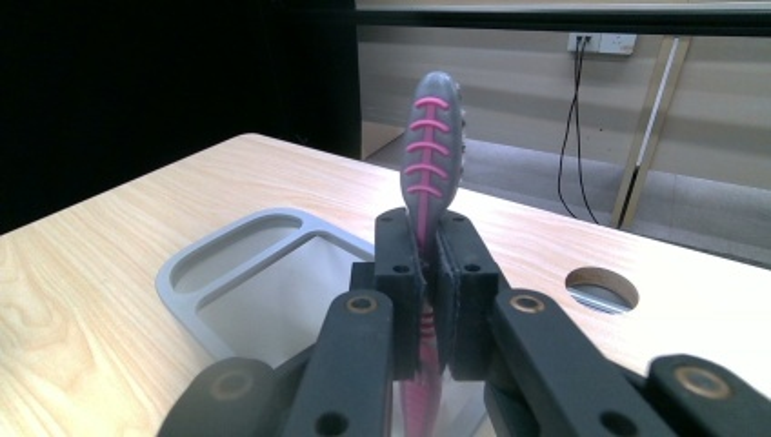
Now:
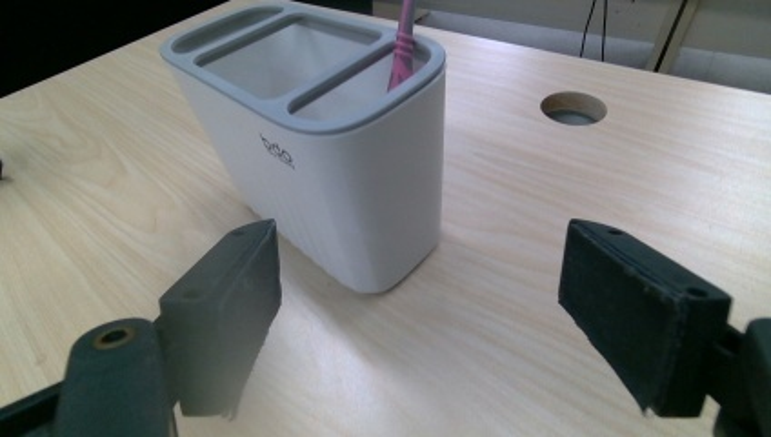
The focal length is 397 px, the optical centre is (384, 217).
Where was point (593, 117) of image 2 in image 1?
[620, 294]
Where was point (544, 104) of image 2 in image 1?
[568, 280]
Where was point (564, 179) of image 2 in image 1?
hidden
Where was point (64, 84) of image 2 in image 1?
[41, 234]
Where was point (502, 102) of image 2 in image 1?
[523, 279]
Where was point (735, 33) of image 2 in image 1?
[696, 161]
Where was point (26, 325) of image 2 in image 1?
out of view
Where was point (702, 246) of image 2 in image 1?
out of view
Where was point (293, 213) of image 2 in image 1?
out of view
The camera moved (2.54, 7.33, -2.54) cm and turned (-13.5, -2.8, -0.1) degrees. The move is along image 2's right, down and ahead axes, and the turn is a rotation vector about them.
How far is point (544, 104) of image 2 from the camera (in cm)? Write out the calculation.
Same point in image 1: (568, 280)
Lens distortion: small
With the camera's turn undone = (568, 280) rotated by (13.5, 2.8, 0.1) degrees = (590, 187)
Disparity in y = 187 - 104 = 83 px
Pixels from centre = 187 - 217 = -30 px
Depth = (focal length * move down - pixels from centre * move ahead) / disparity = (397 * 7.33 - (-30) * (-2.54)) / 83 = (2910.01 - 76.2) / 83 = 2833.81 / 83 = 34.1 cm
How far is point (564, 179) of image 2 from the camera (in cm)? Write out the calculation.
Same point in image 1: hidden, so can't triangulate
Depth ~ 26.5 cm
